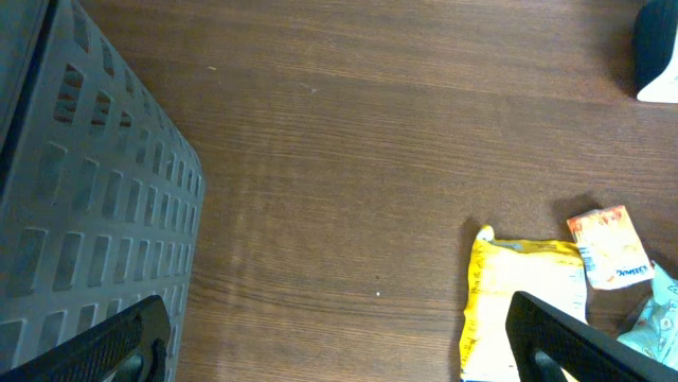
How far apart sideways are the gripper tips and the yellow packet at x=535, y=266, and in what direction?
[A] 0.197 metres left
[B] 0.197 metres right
[B] 0.197 metres right
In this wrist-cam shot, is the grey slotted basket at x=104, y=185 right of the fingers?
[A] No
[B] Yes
[A] No
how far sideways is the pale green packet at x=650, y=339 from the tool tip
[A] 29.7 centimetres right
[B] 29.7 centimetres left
[A] 29.7 centimetres right
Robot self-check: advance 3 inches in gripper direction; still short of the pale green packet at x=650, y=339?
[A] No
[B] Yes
[B] Yes
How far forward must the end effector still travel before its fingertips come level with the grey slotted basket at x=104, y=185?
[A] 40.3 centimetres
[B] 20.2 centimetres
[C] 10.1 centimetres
[C] 10.1 centimetres
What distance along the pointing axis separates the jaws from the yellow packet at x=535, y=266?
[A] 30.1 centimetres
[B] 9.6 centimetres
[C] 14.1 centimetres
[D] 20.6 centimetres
[D] 20.6 centimetres
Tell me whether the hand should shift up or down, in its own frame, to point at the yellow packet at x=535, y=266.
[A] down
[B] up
[A] down
